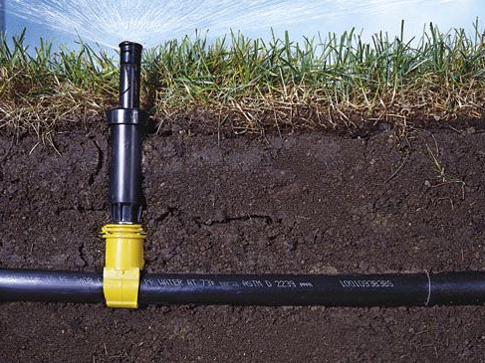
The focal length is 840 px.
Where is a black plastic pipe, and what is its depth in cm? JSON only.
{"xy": [300, 288], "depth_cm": 77.7}
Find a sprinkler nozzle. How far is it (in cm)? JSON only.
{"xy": [126, 140], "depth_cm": 77.7}
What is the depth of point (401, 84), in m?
0.801
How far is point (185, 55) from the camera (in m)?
0.800
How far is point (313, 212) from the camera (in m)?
0.797
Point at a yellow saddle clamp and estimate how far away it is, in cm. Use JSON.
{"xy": [122, 264], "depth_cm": 76.9}
